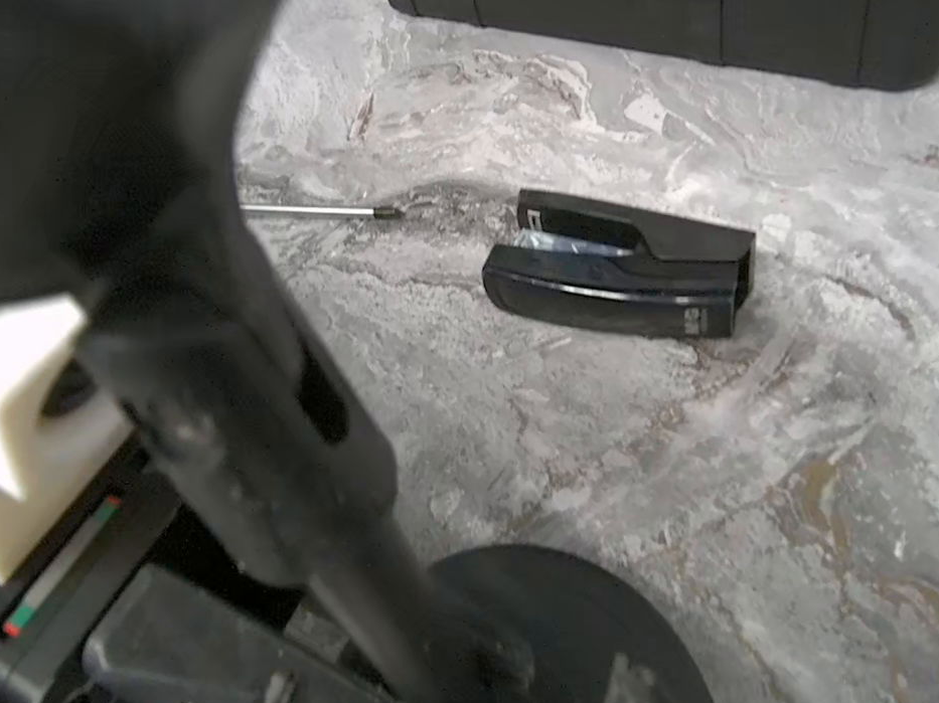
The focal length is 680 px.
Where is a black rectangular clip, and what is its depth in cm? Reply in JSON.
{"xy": [619, 269], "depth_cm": 26.4}
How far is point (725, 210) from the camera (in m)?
0.308
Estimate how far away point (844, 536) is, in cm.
20.3
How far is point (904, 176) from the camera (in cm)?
29.2
